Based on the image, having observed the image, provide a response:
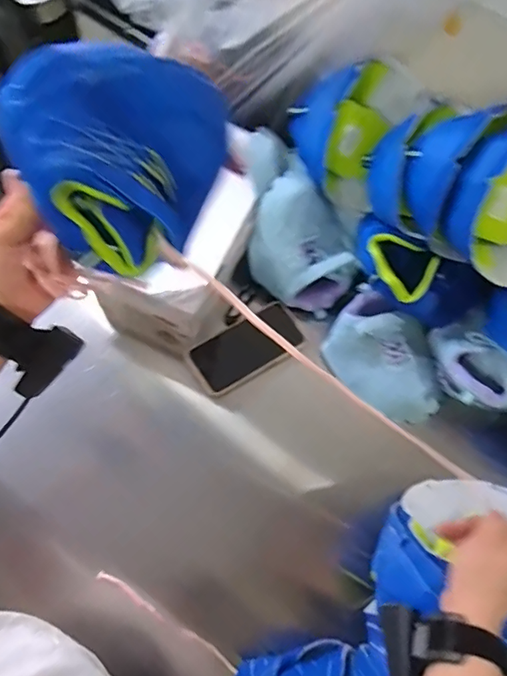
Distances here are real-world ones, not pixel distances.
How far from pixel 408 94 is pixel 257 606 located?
0.689m

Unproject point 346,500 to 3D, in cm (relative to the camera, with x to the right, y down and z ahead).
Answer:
(11.9, 21.2, 62.6)

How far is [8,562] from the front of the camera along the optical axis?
58.8cm

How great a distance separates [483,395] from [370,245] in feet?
0.783

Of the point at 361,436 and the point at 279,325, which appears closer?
the point at 361,436

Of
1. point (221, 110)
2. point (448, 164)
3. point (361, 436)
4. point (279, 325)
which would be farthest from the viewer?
point (279, 325)

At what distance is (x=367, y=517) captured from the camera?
61.3cm

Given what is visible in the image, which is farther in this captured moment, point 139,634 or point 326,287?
point 326,287

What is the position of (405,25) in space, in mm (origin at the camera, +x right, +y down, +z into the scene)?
(171, -353, 632)

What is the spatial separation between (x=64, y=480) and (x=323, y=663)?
388mm

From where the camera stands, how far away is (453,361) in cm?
66.3

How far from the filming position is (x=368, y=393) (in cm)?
66.8

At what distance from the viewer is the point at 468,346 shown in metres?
0.659

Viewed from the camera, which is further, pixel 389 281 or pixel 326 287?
pixel 326 287

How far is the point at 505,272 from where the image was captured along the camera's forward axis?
1.953 feet

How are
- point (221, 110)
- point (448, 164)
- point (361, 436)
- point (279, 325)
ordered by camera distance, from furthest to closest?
point (279, 325)
point (361, 436)
point (448, 164)
point (221, 110)

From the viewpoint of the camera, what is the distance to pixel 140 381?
66.0 centimetres

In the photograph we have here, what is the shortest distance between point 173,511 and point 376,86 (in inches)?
24.28

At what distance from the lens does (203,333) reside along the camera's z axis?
2.283ft

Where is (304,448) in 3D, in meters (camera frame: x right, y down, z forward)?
(0.067, 0.151, 0.654)

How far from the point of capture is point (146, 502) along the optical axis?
644 millimetres

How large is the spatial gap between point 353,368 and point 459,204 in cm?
22.5

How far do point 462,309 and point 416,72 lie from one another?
0.996 feet
